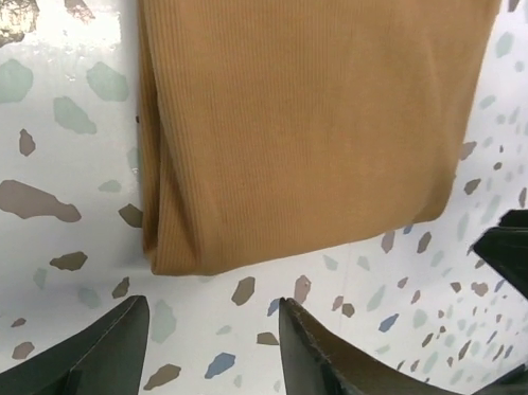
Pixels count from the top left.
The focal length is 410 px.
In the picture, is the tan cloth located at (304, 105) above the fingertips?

Yes

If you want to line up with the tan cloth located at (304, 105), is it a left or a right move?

Right

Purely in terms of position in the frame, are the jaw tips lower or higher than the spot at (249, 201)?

Lower

